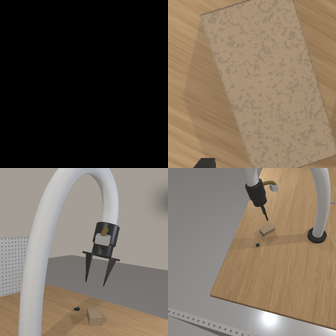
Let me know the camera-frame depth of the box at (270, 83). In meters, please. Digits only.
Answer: 0.214
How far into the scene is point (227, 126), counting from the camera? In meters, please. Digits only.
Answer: 0.242
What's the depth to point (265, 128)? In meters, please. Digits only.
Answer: 0.216
